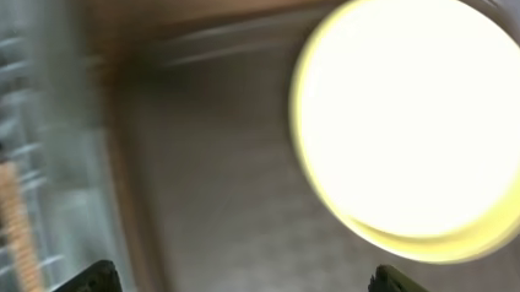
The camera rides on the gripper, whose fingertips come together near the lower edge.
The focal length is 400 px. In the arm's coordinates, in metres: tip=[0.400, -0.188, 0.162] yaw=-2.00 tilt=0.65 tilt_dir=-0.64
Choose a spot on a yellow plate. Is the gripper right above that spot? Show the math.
Yellow plate: pixel (421, 114)
Spot straight below the gripper: (202, 239)
Offset right in the image ≈ 0.155 m
Offset up in the image ≈ 0.089 m
Image right, in the arm's axes = (cos(yaw), sin(yaw)) = (cos(-2.00), sin(-2.00)) = (-0.416, -0.909)
Image up, in the arm's axes = (-sin(yaw), cos(yaw)) = (0.909, -0.416)
Move = offset right × image right + offset up × image up = 0.155 × (-0.416, -0.909) + 0.089 × (0.909, -0.416) = (0.016, -0.178) m
Target = tip + move = (0.400, -0.188) + (0.016, -0.178) = (0.416, -0.366) m
Length of the move = √(0.016² + (-0.178)²) = 0.179 m
Lined up (within 0.02 m)? 0.179 ≥ 0.02, so no
